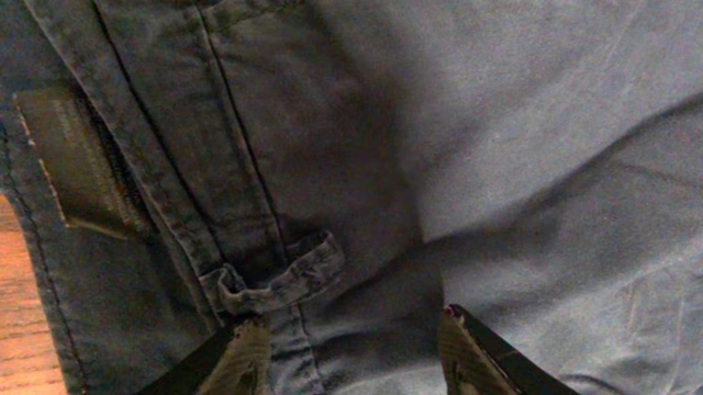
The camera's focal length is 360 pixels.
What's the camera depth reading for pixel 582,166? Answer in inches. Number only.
4.7

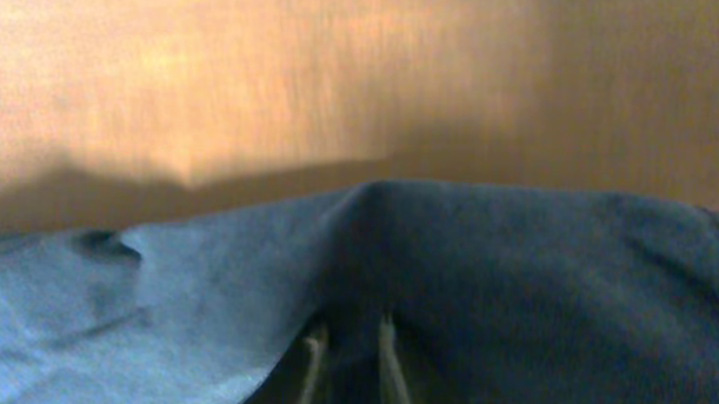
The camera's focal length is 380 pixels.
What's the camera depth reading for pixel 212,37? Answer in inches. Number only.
4.3

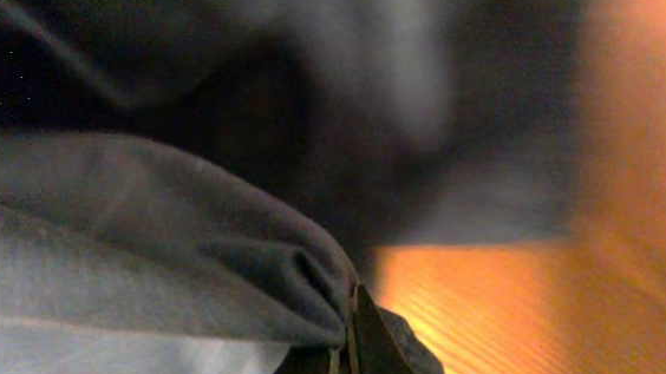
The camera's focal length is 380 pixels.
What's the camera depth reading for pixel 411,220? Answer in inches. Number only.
7.2

